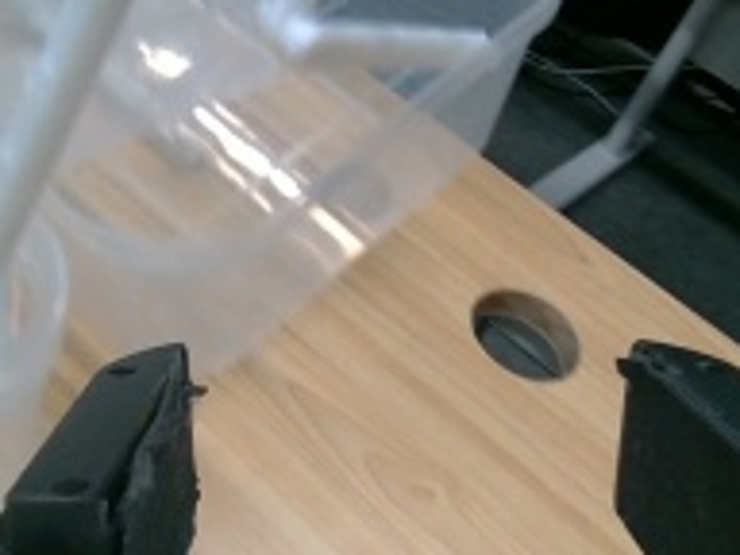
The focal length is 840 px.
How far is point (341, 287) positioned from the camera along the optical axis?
34.0 cm

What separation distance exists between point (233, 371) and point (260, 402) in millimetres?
15

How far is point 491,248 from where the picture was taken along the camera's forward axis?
386mm

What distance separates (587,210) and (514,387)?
4.272 feet

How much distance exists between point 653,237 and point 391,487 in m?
1.405

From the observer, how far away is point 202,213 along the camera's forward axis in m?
0.342

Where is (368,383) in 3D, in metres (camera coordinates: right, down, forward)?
(-0.001, 0.040, 0.311)

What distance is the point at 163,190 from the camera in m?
0.344

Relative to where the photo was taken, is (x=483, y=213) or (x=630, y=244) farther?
(x=630, y=244)

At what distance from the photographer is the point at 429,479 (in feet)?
0.952

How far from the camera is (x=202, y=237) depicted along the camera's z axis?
1.092 ft

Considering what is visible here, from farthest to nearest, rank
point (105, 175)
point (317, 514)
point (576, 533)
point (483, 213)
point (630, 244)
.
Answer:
1. point (630, 244)
2. point (483, 213)
3. point (105, 175)
4. point (576, 533)
5. point (317, 514)

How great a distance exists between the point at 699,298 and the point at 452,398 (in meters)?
1.296

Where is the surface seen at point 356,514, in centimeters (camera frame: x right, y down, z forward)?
(-0.5, 7.8, 27.2)

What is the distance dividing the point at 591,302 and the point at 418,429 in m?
0.122

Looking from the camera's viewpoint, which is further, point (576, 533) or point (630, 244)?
point (630, 244)

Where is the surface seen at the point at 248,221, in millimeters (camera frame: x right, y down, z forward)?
(-50, -23, 347)

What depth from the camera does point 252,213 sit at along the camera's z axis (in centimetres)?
35.0

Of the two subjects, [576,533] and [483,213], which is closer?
[576,533]

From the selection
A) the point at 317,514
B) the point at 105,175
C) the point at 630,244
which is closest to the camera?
the point at 317,514

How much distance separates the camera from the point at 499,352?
1.159 feet

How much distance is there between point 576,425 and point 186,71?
0.776 ft

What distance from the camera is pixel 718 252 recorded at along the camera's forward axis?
5.273 feet
